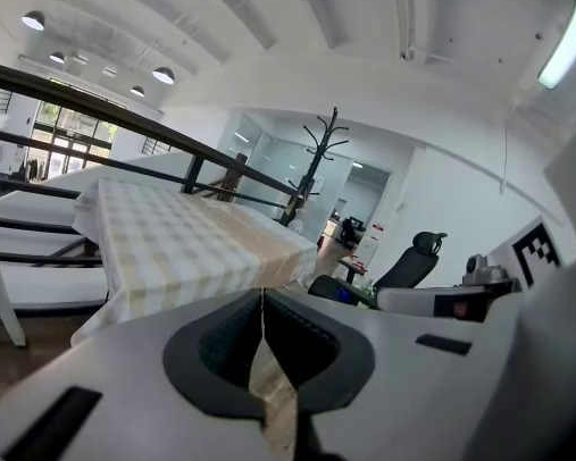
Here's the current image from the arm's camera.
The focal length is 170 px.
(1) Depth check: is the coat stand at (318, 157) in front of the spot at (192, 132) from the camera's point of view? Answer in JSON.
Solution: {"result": true}
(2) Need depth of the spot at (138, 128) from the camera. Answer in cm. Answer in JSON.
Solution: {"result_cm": 47}
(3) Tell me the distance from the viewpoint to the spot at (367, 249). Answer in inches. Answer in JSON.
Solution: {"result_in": 118}
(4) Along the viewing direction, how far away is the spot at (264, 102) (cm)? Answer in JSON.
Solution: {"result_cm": 256}
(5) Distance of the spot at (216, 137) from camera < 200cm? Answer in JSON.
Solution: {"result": false}
